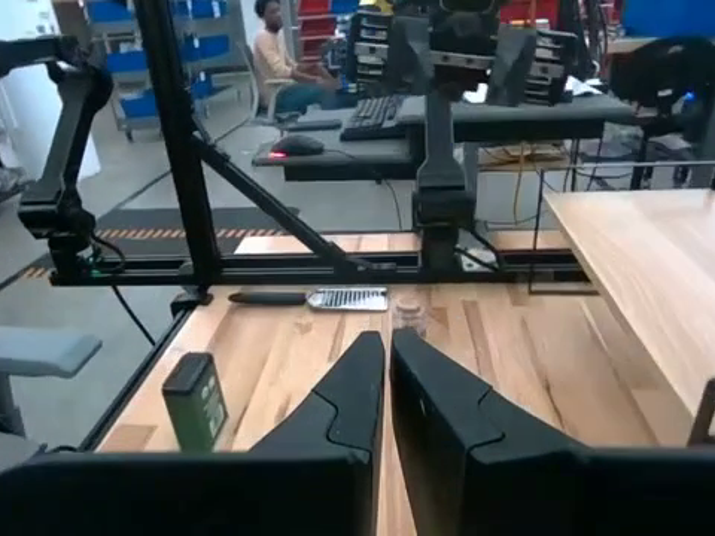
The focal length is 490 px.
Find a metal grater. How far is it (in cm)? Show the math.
Position in the image: (350, 298)
Opposite edges: (307, 299), (386, 299)
Size in pixels = 386 - 307 = 79 px
True size ≈ 11.4 cm
Depth = focal length * true size / size in pixels = 490 * 11.4 / 79 = 70.7 cm
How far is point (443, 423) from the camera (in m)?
0.067
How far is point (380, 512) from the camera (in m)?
0.398
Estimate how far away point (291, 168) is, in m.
1.121
